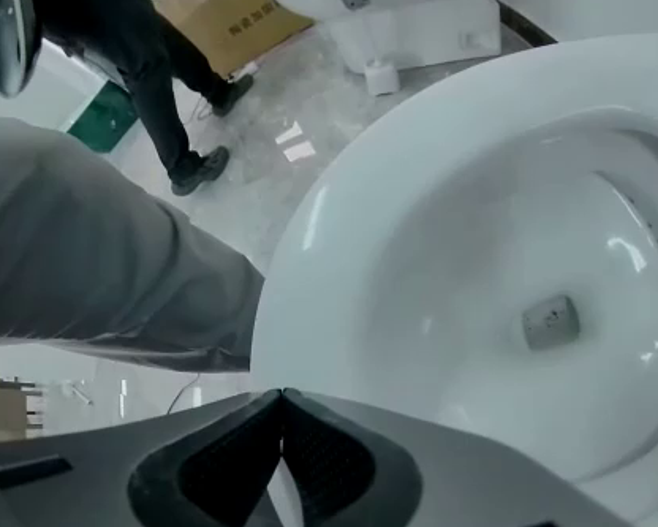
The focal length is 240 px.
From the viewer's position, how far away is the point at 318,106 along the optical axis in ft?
2.65

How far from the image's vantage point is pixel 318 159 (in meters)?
0.73

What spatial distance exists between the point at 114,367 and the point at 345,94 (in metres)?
1.67

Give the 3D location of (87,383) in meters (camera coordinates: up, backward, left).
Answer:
(-0.777, -0.942, 1.501)

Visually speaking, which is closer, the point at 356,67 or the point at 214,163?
the point at 356,67

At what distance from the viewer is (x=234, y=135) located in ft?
3.05

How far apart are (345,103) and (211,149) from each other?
2.090 ft

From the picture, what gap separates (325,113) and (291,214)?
413mm

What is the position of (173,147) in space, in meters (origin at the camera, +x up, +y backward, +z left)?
(0.517, -0.844, 0.656)

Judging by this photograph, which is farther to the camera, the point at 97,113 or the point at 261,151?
the point at 97,113

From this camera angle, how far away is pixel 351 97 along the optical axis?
0.77 meters

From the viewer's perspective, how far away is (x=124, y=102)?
149.8 centimetres

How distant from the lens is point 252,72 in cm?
106.6

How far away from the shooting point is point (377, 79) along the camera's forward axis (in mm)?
679

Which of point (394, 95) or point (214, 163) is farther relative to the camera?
point (214, 163)

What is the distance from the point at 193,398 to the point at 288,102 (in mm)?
1215

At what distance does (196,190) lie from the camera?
0.92 meters
